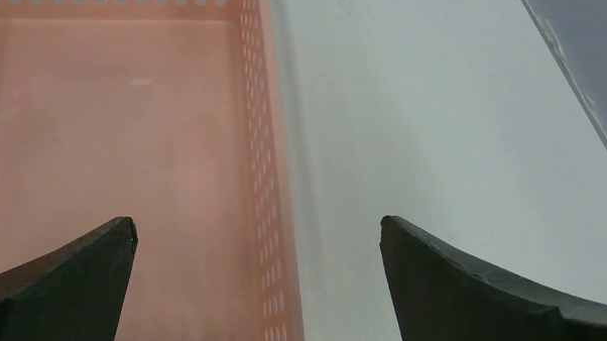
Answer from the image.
To be level with the pink basket @ x=85, y=112, the gripper must still advance 14 centimeters.
The side of the gripper that the pink basket @ x=85, y=112 is on is the left.
